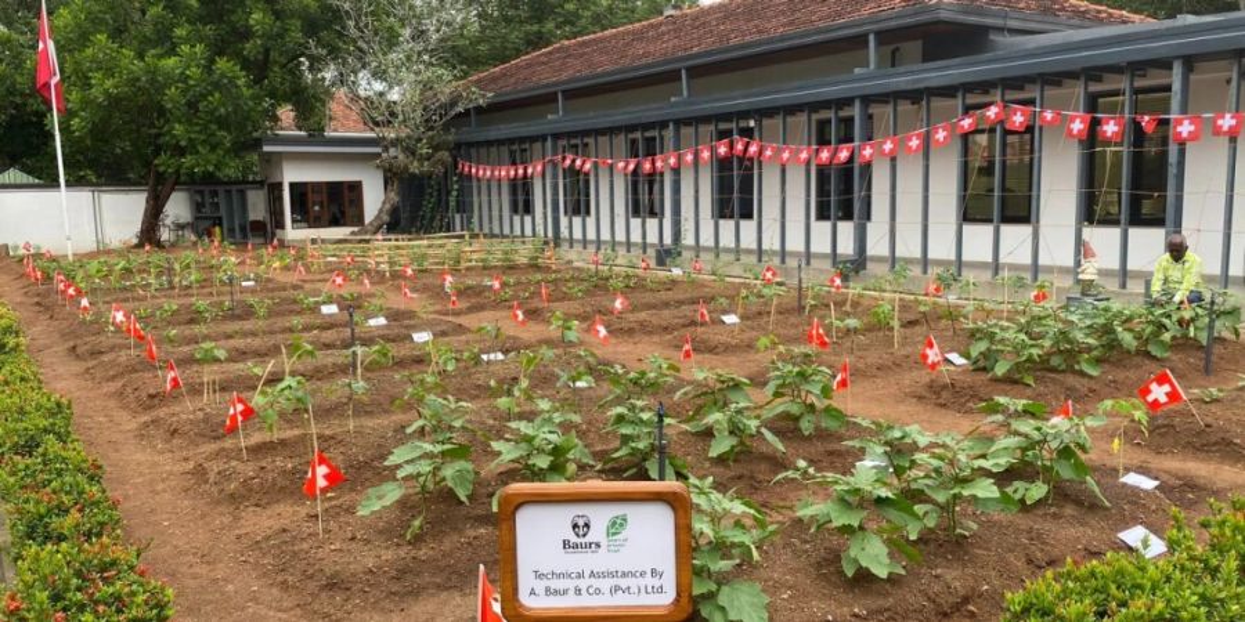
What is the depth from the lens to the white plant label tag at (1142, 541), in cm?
442.6
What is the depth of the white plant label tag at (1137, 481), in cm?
527.0
